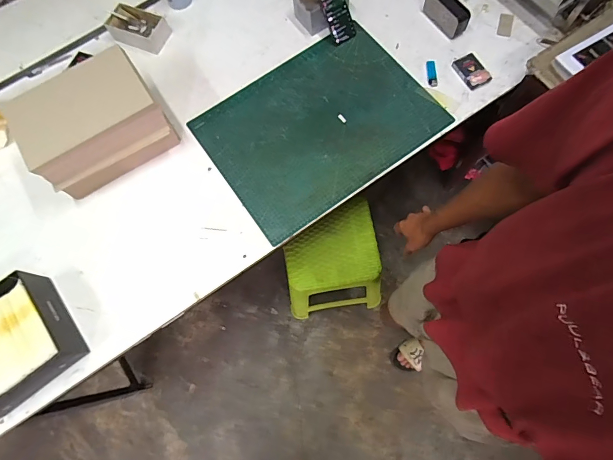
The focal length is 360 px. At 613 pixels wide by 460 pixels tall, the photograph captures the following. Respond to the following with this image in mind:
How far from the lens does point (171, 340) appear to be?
1.53m

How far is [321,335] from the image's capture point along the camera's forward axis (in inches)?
60.60

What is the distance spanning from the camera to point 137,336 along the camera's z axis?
2.911ft

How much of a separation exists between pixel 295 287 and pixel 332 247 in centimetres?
16.7

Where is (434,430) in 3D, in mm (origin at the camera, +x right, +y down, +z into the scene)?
(504, 790, 1421)

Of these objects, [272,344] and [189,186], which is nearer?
[189,186]

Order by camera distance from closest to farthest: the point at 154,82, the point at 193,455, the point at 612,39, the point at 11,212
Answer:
the point at 612,39, the point at 11,212, the point at 154,82, the point at 193,455

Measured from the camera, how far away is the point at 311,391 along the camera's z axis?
1466 millimetres

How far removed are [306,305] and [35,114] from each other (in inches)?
41.01

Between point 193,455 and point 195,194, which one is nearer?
point 195,194

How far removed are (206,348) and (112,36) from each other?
1.20 metres

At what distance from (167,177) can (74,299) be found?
383mm

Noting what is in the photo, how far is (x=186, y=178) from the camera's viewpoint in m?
1.00

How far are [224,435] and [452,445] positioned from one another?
89.5cm

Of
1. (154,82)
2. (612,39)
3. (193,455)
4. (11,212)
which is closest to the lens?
(612,39)

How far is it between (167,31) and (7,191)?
690 millimetres

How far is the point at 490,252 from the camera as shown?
1.355 feet

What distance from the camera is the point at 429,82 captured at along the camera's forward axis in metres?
1.05

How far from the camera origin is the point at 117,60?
986 millimetres

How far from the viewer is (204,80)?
113.4 centimetres

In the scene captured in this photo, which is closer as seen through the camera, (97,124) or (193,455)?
(97,124)

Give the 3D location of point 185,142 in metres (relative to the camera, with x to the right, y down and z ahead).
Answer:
(-0.348, -0.251, 1.048)

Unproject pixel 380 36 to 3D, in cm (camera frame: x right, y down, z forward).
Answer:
(23.0, -60.6, 113.2)
